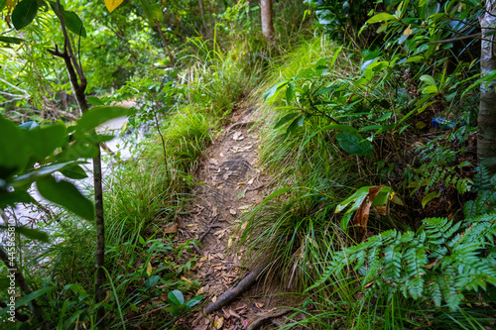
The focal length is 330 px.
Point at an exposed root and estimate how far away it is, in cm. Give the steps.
Position in the image: (235, 290)
Opposite edges: (205, 313), (266, 266)
Apparent size = sqrt((266 - 205)**2 + (313 - 266)**2) = 77 px
Actual size ~ 40.5 cm
Distance = focal length * actual size / apparent size = 330 * 40.5 / 77 = 173.6 cm
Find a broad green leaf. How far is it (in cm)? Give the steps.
Position in the image: (39, 172)
Opposite edges: (12, 182), (72, 163)
Apparent size = sqrt((72 - 12)**2 + (182 - 163)**2) = 63 px
Actual size ~ 12.4 cm
Distance = focal length * actual size / apparent size = 330 * 12.4 / 63 = 65.0 cm
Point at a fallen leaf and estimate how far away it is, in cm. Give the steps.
Position in the image: (366, 206)
Opposite edges: (357, 224), (377, 185)
Apparent size = sqrt((377 - 357)**2 + (224 - 185)**2) = 44 px
Actual size ~ 19.6 cm
Distance = focal length * actual size / apparent size = 330 * 19.6 / 44 = 147.0 cm
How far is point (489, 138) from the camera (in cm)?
142.5
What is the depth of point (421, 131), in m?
1.915
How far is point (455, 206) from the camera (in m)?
1.575
